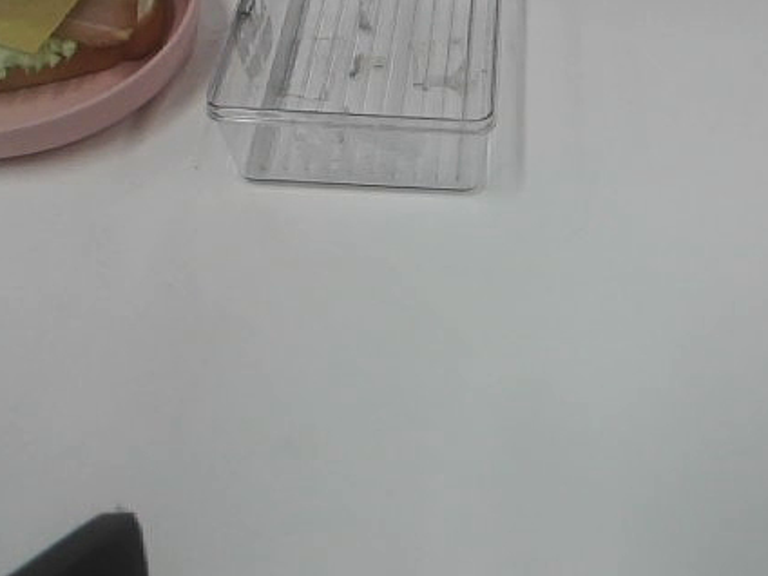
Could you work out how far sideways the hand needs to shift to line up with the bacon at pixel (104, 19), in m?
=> left by 0.184 m
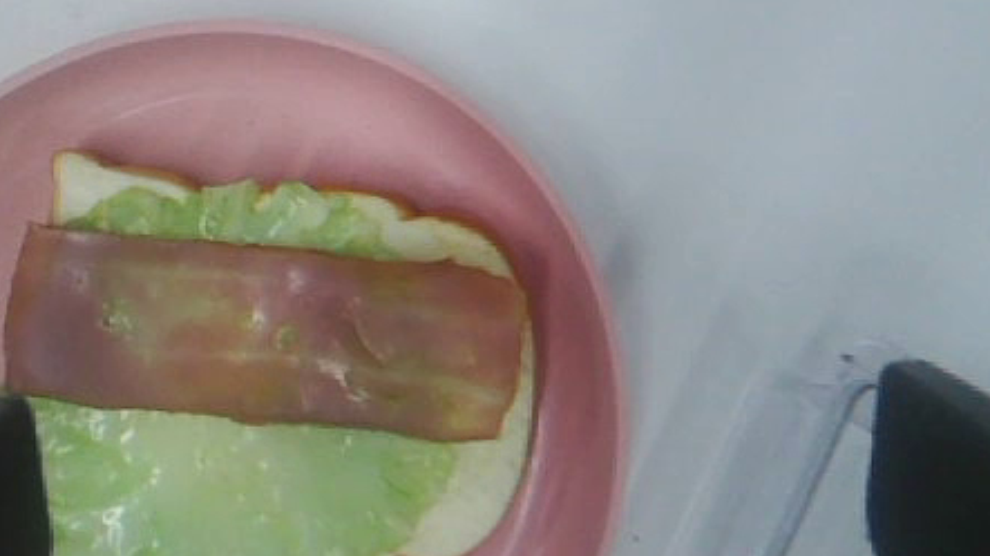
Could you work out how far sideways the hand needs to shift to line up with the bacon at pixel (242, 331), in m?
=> left by 0.047 m
